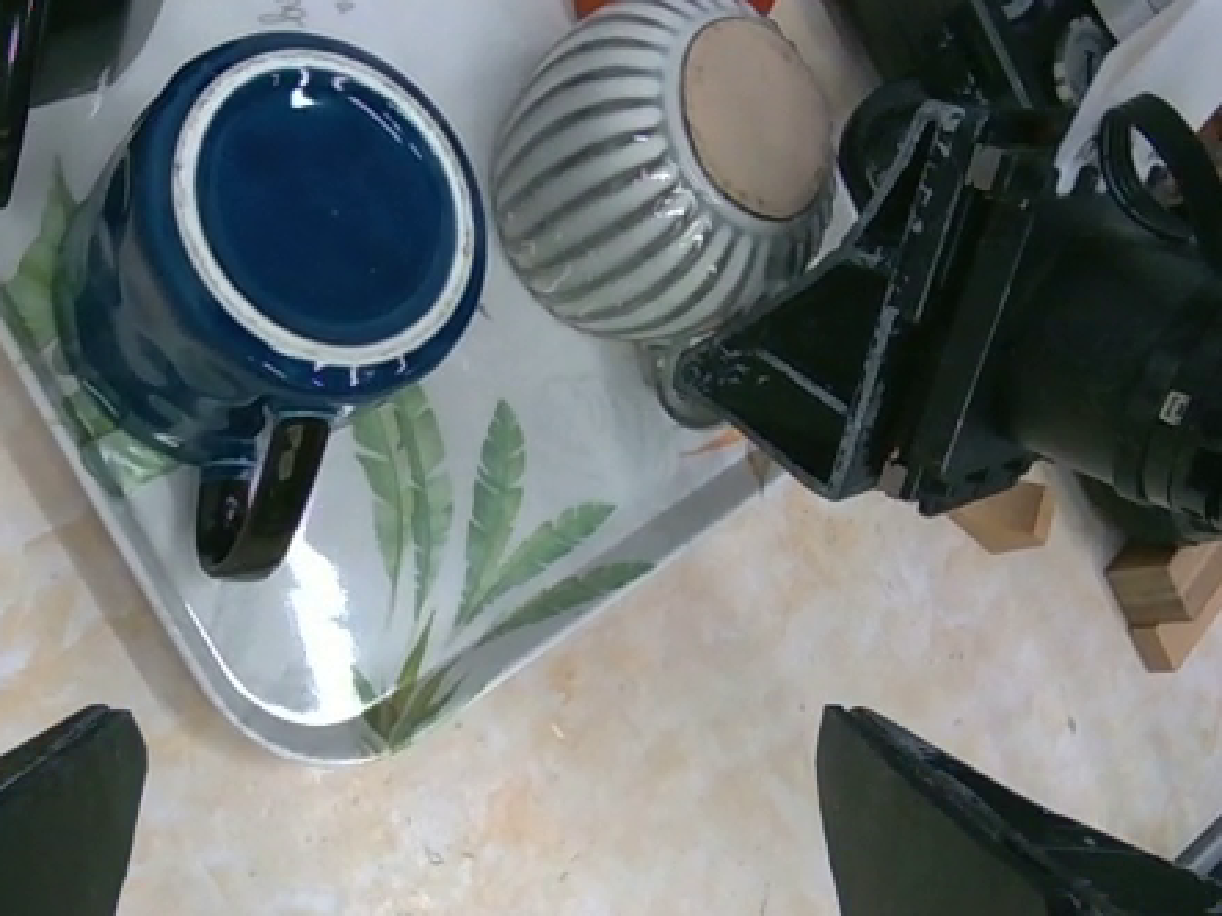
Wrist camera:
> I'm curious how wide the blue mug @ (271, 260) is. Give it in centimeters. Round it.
For the blue mug @ (271, 260), the width is 8cm.
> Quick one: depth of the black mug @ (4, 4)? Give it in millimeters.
The camera is separated from the black mug @ (4, 4) by 244mm.
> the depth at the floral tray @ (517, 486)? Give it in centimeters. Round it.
Along the camera's viewing axis, the floral tray @ (517, 486) is 38cm out.
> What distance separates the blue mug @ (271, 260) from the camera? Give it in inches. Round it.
The blue mug @ (271, 260) is at a depth of 10in.
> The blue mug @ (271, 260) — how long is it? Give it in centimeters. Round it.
Measured end to end, the blue mug @ (271, 260) is approximately 11cm.
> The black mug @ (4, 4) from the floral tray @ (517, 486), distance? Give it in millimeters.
Taking depth into account, the black mug @ (4, 4) and the floral tray @ (517, 486) are 195mm apart.
